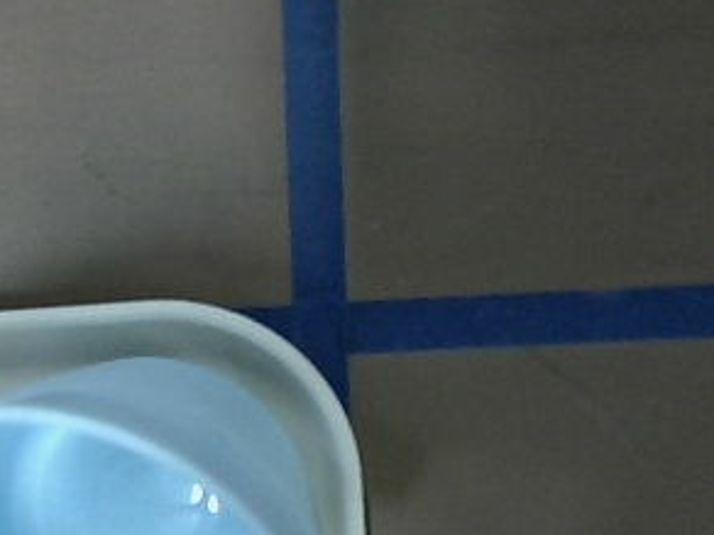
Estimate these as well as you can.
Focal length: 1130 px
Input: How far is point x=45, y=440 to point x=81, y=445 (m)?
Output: Around 0.007 m, point to point.
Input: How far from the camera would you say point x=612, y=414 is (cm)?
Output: Somewhere near 21.7 cm.
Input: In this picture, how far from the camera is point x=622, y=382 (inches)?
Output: I'd estimate 8.5 in.
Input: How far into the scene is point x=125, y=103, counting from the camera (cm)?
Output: Close to 20.2 cm.
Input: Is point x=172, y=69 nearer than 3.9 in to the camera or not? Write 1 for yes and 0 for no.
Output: 0
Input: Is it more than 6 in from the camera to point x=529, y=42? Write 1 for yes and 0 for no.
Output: 1
